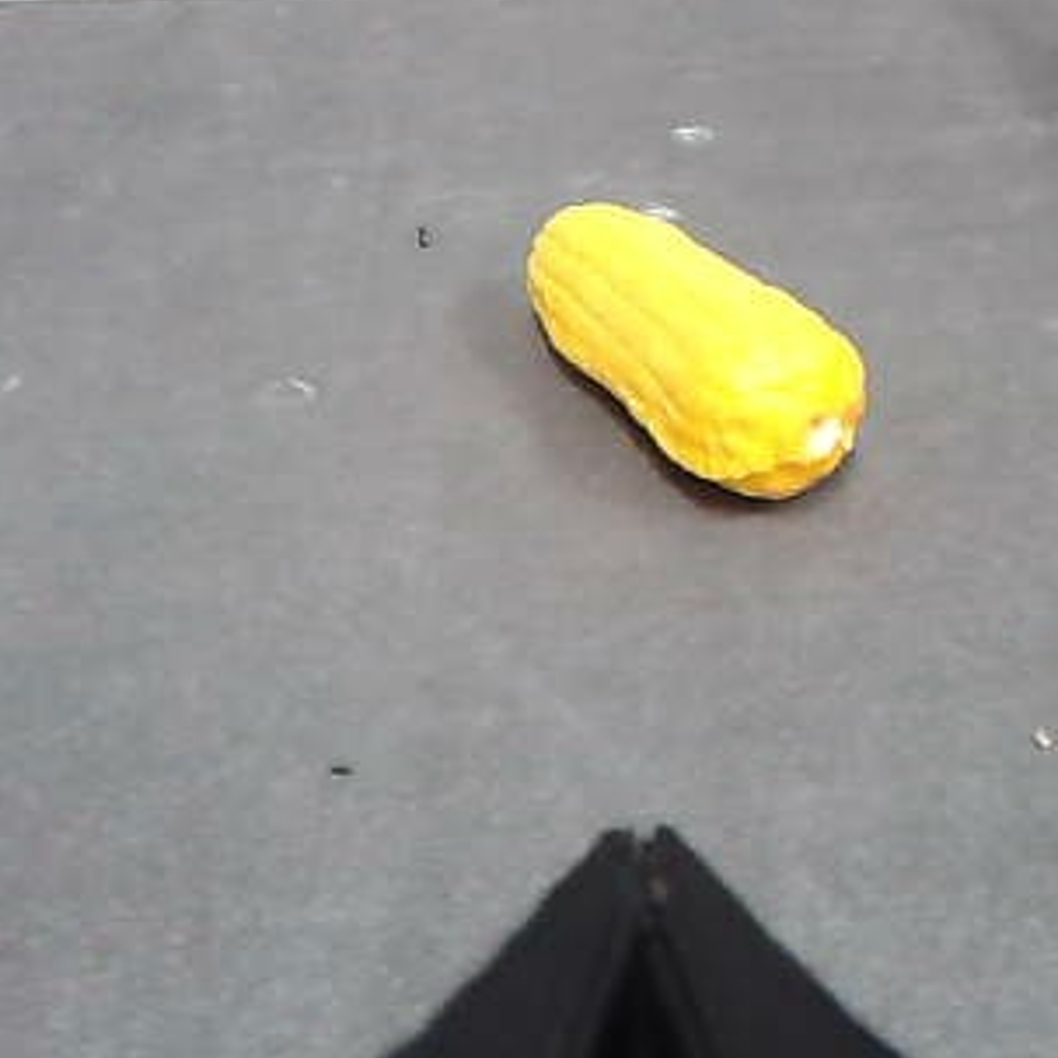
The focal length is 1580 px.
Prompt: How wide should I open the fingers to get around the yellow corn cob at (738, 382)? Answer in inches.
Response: 1.8 inches

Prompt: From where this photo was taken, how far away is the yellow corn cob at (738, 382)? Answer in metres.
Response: 0.349 metres

